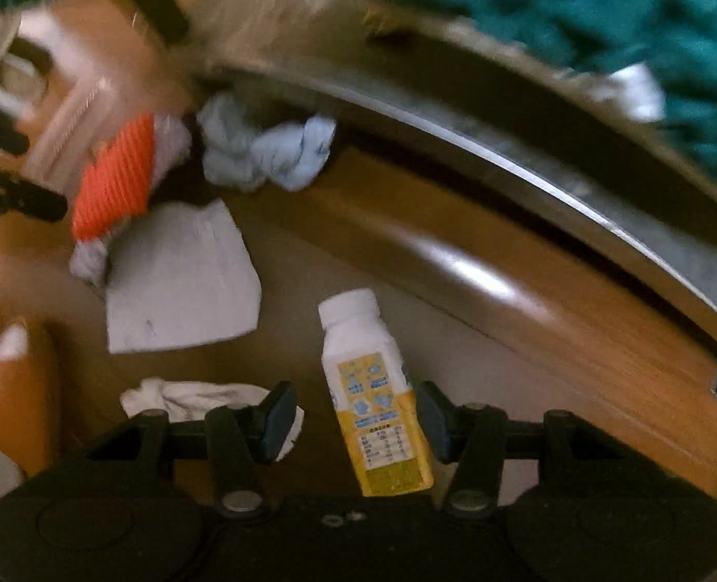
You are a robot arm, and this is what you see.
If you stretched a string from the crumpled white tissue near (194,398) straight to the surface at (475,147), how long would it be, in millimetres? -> around 255mm
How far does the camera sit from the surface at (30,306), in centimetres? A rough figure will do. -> around 31cm
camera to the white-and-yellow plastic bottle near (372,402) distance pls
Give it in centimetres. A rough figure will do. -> around 20cm
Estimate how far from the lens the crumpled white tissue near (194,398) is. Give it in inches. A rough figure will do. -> around 10in
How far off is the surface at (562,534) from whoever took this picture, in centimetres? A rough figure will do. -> around 4cm
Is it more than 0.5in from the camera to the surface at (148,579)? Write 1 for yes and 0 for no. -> 1
